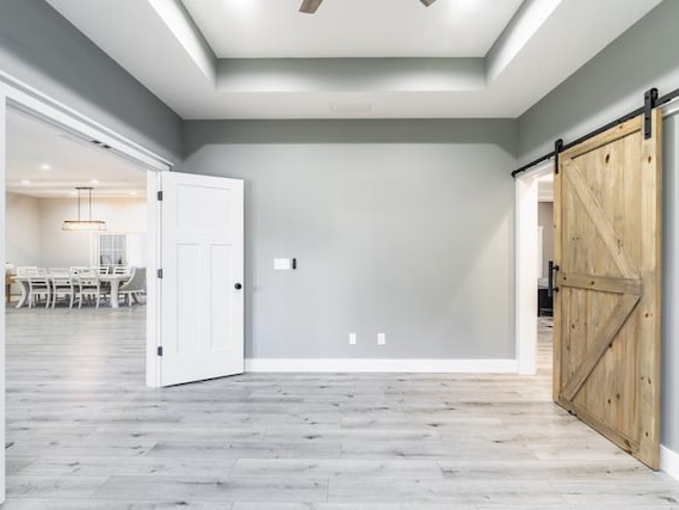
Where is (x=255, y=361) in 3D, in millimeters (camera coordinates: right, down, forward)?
(-864, 1105, 3687)

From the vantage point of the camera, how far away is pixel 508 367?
360 centimetres

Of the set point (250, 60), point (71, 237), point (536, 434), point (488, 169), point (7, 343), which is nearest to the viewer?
point (536, 434)

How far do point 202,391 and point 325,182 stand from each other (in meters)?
2.32

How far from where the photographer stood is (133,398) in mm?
3067

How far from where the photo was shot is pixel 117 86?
2.66m

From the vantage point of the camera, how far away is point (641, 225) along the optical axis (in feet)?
6.65

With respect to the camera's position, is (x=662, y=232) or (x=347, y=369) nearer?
(x=662, y=232)

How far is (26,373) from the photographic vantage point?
372 cm

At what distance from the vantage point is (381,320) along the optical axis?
145 inches

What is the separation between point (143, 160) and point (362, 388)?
277 centimetres

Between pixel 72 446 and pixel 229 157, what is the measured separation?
8.91 feet

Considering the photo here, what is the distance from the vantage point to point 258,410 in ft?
9.20

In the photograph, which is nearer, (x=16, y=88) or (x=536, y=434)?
(x=16, y=88)

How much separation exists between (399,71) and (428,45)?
0.30m

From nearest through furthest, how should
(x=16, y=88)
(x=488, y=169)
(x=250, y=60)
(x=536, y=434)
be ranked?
(x=16, y=88) → (x=536, y=434) → (x=250, y=60) → (x=488, y=169)

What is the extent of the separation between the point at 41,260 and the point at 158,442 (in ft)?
36.4

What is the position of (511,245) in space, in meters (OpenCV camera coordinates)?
(1.79, -0.10, 3.62)

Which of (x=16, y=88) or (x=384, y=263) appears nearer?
(x=16, y=88)

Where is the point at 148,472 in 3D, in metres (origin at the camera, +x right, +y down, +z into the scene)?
(-1.08, 1.23, 2.02)

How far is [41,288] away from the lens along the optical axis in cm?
858

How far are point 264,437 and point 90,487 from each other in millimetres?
952

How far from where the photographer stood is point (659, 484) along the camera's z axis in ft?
6.08
